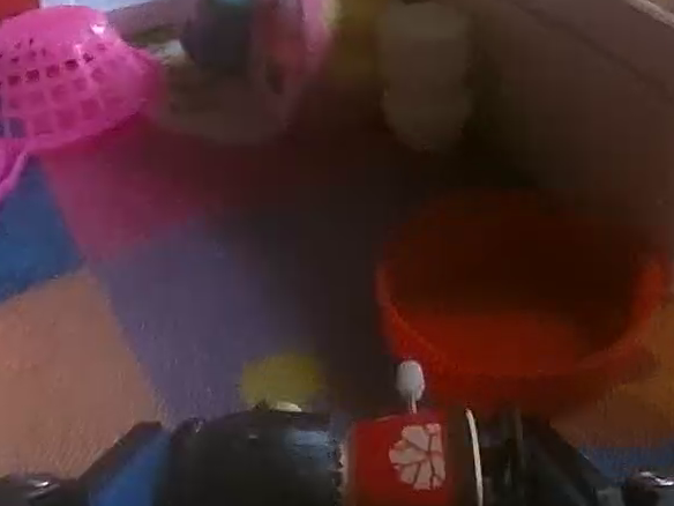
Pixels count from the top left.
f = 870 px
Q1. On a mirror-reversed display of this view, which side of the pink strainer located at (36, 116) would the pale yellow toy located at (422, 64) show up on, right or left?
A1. Left

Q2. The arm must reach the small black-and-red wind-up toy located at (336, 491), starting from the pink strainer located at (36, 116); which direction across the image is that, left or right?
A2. Right

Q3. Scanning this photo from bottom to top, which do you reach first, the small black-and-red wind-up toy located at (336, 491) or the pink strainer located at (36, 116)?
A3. The small black-and-red wind-up toy

